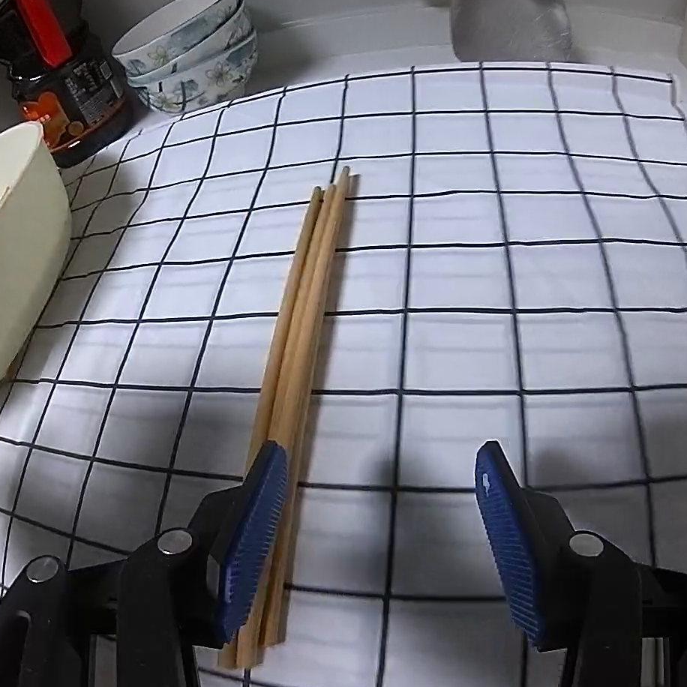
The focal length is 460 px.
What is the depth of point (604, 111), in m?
0.254
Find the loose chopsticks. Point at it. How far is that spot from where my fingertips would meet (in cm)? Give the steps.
Where the fingertips would meet: at (384, 476), depth ≈ 12.9 cm
Loose chopsticks: at (304, 319), depth ≈ 20.4 cm
Ahead = object depth − fingertip depth = 20.4 − 12.9 = 7.5 cm
Right of the fingertips ≈ -3.5 cm
Down from the fingertips ≈ -5.0 cm
Straight-line distance = √(ahead² + right² + down²) = √(7.5² + (-3.5)² + (-5.0)²) = 9.7 cm
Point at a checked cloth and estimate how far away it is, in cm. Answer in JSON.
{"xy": [567, 303], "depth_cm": 19.4}
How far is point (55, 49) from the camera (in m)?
0.262
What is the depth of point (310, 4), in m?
0.342
